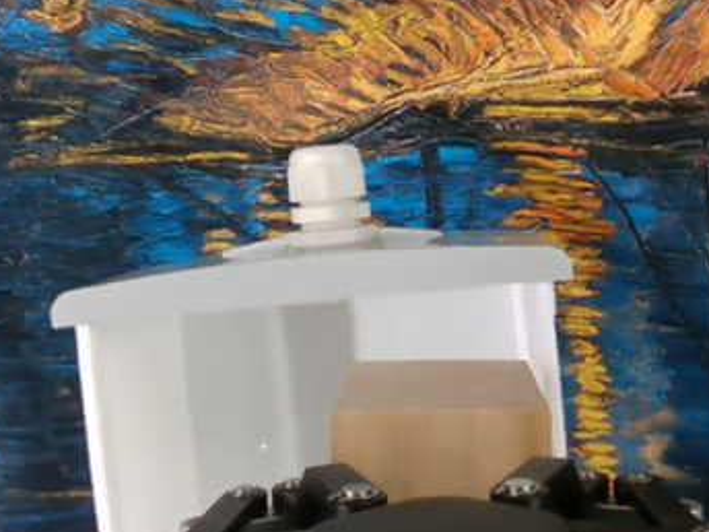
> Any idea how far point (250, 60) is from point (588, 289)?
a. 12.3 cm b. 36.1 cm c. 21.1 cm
c
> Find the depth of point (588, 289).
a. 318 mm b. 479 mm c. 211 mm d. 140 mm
b
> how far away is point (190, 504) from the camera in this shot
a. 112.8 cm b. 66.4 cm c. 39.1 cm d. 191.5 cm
c
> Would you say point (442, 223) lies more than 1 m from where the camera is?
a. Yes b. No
b
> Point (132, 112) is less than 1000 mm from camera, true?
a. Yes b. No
a
